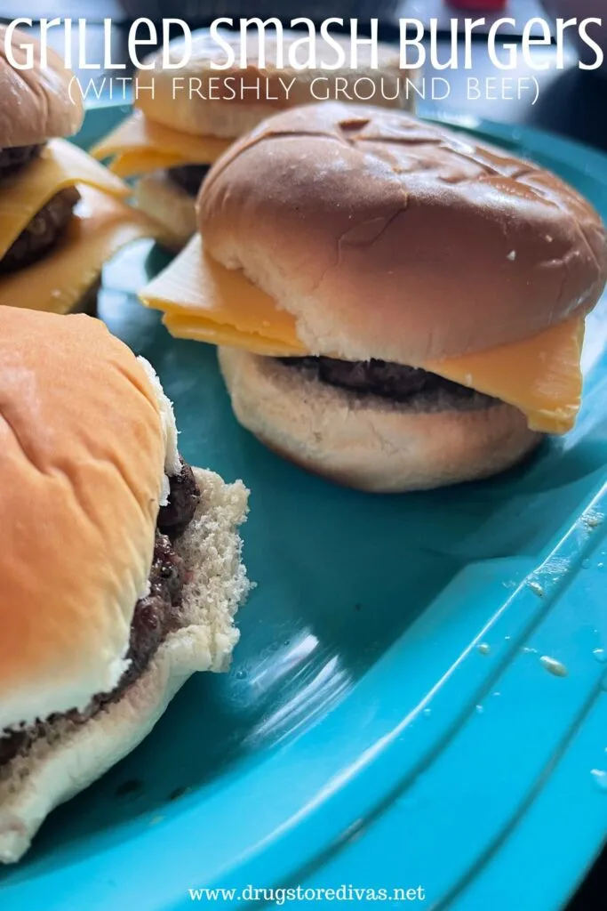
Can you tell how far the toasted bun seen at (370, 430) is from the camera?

That's 0.30 meters.

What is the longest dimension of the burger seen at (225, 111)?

Maybe 0.10 meters.

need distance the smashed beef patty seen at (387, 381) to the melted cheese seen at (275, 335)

0.03 meters or so.

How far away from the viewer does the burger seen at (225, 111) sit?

Roughly 0.37 meters from the viewpoint.

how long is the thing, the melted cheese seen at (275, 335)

Best guess, 0.12 meters.

